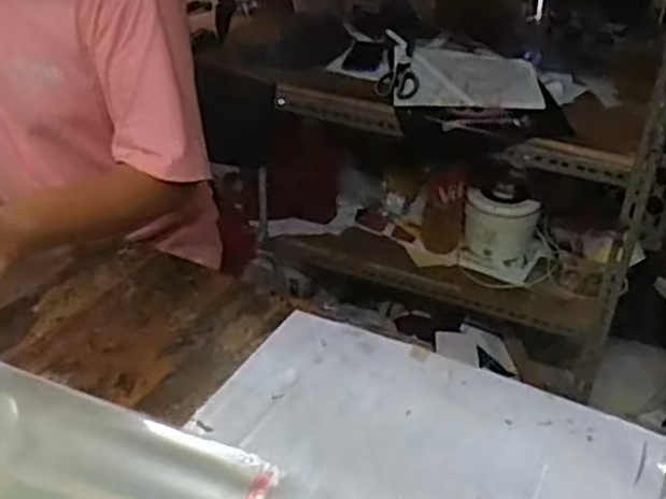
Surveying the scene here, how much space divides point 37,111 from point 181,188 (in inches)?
8.72

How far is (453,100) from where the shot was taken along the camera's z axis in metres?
1.519

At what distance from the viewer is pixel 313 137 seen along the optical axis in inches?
71.46

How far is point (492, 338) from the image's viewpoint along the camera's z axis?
1.832 m

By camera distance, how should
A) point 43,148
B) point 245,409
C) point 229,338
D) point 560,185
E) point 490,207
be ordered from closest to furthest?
point 245,409 → point 229,338 → point 43,148 → point 490,207 → point 560,185

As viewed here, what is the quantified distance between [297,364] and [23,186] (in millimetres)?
509

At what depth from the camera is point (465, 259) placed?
1748 millimetres

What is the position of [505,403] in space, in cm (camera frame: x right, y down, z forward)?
(17.7, 15.9, 77.1)

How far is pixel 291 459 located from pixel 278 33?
55.32 inches

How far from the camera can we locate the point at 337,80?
165.8cm

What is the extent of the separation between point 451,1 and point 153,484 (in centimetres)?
164.4

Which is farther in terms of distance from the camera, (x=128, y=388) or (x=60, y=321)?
(x=60, y=321)

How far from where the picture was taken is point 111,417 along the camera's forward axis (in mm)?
696

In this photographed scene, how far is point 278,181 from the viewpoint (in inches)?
72.34

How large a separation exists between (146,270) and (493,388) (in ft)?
1.572

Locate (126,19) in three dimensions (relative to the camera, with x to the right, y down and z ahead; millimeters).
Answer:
(-247, -276, 918)

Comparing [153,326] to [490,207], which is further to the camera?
[490,207]

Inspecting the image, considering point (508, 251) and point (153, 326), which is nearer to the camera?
point (153, 326)

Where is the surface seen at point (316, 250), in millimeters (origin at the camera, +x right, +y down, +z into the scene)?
(-39, 1, 1832)

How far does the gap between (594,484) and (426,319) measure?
3.912 feet

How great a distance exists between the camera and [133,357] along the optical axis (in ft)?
2.805

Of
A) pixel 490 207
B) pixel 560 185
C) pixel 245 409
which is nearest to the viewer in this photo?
pixel 245 409

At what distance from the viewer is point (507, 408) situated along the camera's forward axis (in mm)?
765
